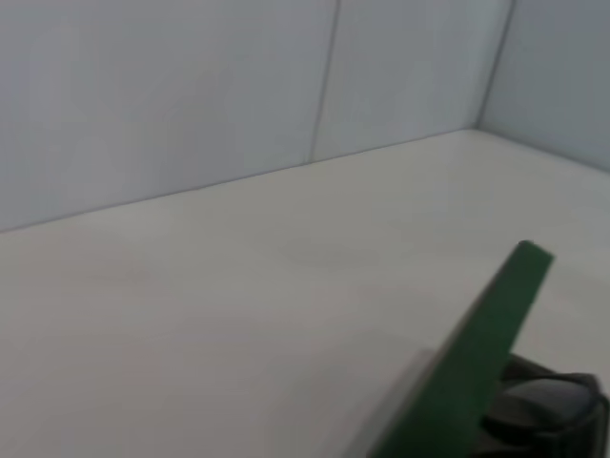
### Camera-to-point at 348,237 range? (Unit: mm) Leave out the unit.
421

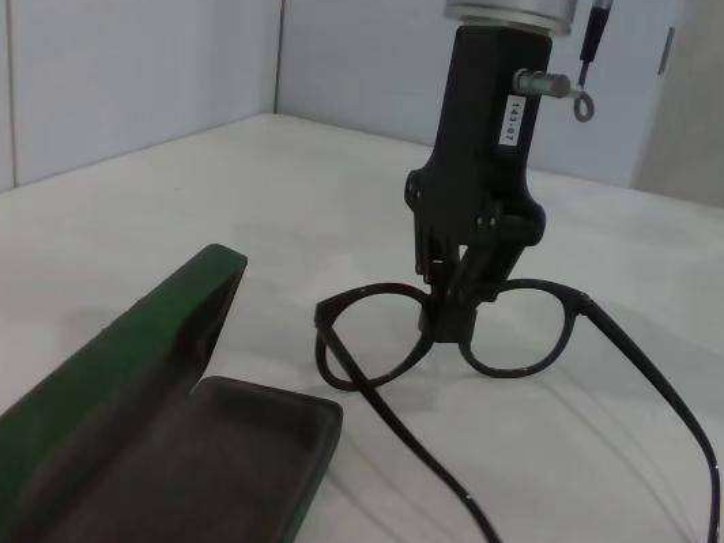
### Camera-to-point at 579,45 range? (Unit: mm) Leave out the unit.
782

